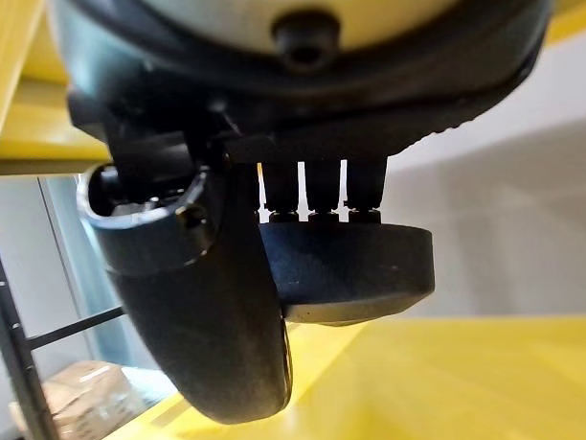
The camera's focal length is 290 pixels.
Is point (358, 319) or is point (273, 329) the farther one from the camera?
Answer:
Point (358, 319)
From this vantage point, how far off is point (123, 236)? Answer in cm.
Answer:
5.3 cm
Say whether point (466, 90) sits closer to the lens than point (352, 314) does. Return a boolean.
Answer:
True
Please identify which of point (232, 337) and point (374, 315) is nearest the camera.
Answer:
Point (232, 337)
